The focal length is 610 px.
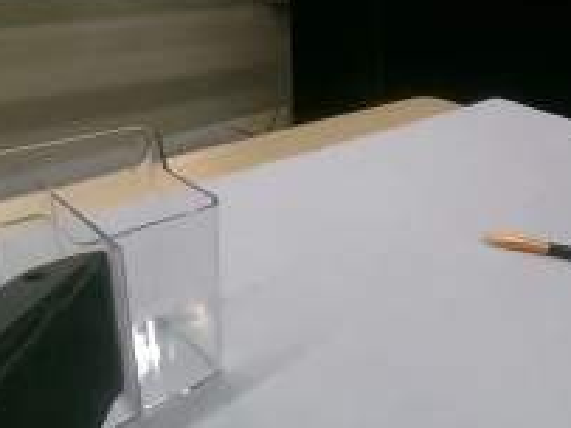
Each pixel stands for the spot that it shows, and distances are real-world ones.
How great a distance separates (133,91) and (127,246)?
1.586m

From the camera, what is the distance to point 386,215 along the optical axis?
0.429m

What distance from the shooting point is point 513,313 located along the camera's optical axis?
1.060ft

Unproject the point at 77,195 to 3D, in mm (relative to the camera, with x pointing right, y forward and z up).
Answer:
(-85, 263, 7)

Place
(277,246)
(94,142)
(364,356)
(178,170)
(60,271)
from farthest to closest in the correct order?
(178,170)
(277,246)
(364,356)
(94,142)
(60,271)

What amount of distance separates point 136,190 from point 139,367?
0.076 m

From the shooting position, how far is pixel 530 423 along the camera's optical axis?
0.251m

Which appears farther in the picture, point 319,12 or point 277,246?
point 319,12

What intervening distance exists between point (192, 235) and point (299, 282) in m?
0.123

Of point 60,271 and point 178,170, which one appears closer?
point 60,271

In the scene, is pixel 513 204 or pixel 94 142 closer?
pixel 94 142

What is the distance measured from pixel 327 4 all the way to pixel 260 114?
63.6 cm

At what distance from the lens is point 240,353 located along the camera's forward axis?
0.968 feet

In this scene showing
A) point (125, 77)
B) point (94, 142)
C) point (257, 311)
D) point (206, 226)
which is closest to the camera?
point (206, 226)

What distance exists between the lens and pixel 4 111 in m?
1.511

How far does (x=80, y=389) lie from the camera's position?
0.079m

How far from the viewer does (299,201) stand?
0.445 m

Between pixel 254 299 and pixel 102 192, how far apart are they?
105mm

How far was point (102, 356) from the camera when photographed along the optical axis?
0.085 m

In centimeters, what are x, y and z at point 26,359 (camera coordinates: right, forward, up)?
(-2.8, 6.9, -1.6)

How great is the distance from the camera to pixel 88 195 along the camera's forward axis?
26.5 centimetres

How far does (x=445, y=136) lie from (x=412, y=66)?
1079 mm

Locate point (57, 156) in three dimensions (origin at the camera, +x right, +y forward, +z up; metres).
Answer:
(-0.090, 0.256, 0.023)
